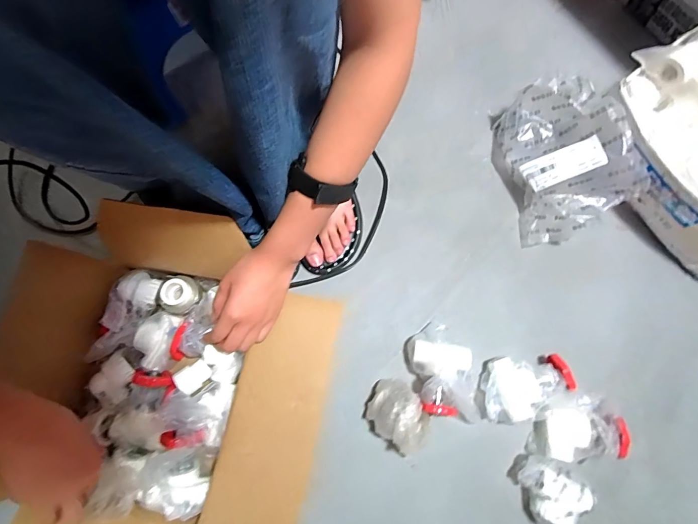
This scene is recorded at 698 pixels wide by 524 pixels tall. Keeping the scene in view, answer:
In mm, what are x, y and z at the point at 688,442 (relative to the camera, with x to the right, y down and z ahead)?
(419, 222, 467)

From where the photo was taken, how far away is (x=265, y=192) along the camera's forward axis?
0.348 meters

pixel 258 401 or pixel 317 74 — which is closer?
pixel 317 74

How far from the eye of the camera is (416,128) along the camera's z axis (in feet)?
1.906

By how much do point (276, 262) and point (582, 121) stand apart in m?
0.412

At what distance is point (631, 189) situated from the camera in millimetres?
447

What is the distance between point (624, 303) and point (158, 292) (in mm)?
621

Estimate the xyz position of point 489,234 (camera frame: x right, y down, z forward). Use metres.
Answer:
(0.203, -0.041, 0.537)

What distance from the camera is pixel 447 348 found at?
47.6 centimetres

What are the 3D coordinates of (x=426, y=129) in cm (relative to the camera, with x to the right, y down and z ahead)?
(12.2, -21.0, 58.2)

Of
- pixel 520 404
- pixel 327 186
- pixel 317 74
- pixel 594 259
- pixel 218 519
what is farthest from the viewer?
pixel 594 259

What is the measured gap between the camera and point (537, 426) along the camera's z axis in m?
0.470

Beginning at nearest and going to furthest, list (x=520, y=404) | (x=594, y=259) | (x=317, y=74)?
(x=317, y=74)
(x=520, y=404)
(x=594, y=259)

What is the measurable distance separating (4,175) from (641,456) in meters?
0.974

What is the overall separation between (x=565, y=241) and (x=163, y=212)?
20.83 inches

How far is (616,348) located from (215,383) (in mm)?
522

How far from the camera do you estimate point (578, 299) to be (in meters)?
0.520

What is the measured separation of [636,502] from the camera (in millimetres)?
457

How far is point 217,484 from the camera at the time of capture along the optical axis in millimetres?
412

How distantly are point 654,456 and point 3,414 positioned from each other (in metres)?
0.694

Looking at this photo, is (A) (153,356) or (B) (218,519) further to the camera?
(A) (153,356)

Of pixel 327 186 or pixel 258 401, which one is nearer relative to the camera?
pixel 327 186

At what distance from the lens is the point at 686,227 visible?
457 mm
